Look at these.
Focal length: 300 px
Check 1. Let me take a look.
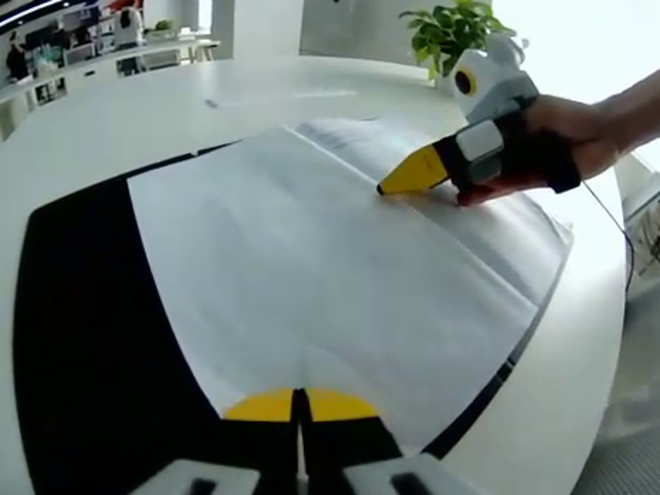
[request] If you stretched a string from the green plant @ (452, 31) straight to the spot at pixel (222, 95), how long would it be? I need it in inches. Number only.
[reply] 26.2
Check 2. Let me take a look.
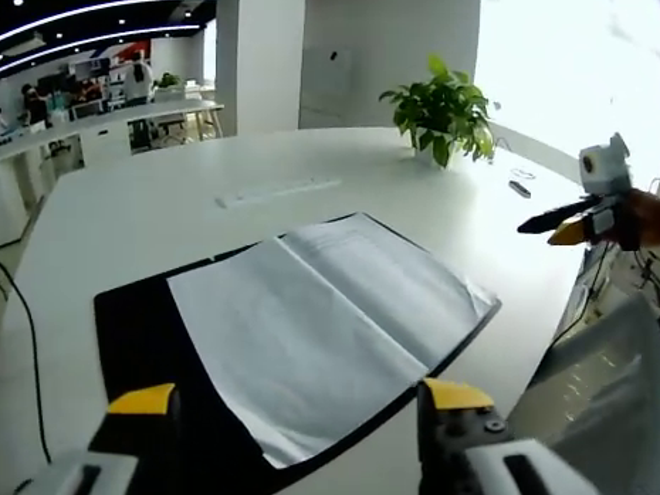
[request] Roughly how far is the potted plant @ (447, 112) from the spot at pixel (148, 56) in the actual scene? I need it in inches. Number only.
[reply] 284.5
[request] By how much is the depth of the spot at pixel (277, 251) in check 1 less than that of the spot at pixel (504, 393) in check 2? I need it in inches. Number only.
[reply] 3.1
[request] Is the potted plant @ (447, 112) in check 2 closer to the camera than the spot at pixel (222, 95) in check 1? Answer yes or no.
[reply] No
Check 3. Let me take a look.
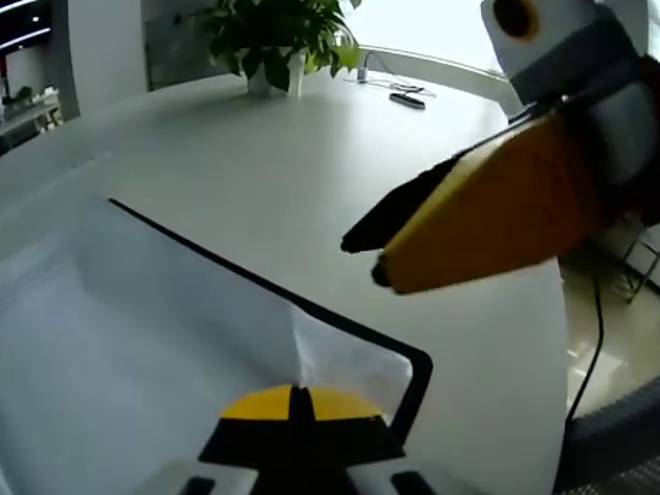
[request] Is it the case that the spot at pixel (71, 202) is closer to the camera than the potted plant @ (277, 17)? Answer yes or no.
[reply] Yes
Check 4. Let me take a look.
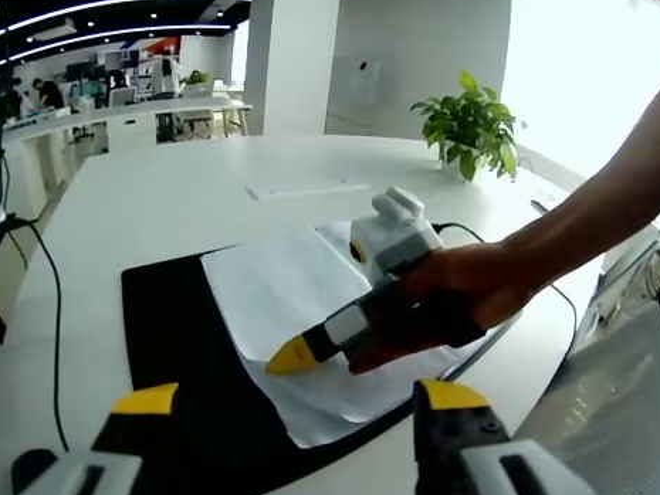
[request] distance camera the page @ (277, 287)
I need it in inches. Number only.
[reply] 14.2
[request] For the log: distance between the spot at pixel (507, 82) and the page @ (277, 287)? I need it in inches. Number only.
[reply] 109.1
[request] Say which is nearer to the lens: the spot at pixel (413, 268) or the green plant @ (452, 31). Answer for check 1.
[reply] spot at pixel (413, 268)
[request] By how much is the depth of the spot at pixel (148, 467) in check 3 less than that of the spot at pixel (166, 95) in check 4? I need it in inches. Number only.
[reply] 132.4
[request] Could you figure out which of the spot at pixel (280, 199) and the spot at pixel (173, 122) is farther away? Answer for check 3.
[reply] spot at pixel (173, 122)
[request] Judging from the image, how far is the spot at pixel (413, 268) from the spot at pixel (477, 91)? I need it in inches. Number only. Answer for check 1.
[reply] 6.7
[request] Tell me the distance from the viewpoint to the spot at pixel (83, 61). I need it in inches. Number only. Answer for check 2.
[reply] 108.3
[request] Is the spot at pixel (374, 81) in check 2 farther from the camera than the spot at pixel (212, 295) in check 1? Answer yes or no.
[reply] Yes
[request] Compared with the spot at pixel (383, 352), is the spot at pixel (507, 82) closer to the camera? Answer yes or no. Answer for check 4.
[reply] No
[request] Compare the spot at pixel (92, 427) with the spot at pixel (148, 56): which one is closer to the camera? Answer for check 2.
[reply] spot at pixel (92, 427)
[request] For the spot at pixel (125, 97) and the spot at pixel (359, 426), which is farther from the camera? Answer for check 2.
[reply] spot at pixel (125, 97)
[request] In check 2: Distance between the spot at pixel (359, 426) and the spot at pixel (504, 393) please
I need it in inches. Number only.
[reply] 6.7
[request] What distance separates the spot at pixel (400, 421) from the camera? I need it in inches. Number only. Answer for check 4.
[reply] 9.0
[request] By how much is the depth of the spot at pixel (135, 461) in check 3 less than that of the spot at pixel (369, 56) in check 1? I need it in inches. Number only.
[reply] 101.1
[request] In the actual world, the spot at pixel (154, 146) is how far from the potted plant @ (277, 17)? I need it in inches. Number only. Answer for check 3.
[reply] 15.1
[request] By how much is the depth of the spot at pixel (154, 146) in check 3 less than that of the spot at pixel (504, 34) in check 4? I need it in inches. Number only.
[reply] 57.0
